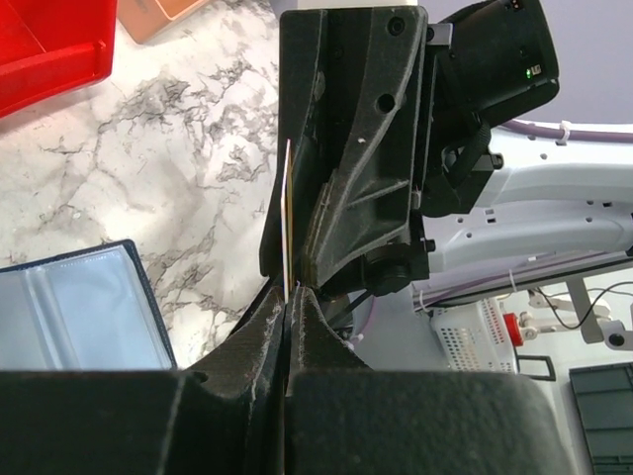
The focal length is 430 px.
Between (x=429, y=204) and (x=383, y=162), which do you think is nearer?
(x=383, y=162)

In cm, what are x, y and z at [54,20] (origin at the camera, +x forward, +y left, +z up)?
(27.9, 17.2, 14.3)

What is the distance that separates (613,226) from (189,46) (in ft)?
1.46

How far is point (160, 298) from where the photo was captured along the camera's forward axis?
32.5cm

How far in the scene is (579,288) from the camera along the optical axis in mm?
762

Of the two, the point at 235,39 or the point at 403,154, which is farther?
the point at 235,39

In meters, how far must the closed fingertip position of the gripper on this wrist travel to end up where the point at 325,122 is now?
0.09

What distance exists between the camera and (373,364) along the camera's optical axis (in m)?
0.60

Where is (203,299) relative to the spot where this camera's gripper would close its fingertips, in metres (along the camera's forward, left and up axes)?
(0.213, 0.088, -0.032)

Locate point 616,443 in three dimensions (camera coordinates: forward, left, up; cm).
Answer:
(220.8, -156.4, -107.5)

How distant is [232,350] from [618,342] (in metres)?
0.91

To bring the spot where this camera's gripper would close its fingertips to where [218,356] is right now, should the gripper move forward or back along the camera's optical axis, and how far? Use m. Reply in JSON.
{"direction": "back", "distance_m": 0.063}

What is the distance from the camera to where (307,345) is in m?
0.09

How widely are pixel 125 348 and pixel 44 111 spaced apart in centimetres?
16.7

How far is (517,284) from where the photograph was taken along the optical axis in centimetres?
75.8

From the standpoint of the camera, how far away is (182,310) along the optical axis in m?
0.34

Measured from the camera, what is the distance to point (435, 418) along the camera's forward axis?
32 mm

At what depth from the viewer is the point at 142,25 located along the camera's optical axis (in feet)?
1.20

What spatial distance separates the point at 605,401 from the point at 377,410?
3011 mm

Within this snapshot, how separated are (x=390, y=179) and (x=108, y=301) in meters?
0.20

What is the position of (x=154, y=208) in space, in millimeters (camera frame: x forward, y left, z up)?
(343, 130, 23)

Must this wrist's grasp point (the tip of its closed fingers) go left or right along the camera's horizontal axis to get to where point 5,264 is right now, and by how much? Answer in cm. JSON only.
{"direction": "left", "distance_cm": 16.7}

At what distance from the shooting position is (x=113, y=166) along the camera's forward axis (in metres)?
0.32

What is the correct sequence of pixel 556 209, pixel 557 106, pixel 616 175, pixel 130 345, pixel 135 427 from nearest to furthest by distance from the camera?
1. pixel 135 427
2. pixel 130 345
3. pixel 616 175
4. pixel 556 209
5. pixel 557 106

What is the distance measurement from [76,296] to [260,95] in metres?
0.36

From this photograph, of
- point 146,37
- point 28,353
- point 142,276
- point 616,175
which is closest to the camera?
point 28,353

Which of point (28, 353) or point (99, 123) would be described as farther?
point (99, 123)
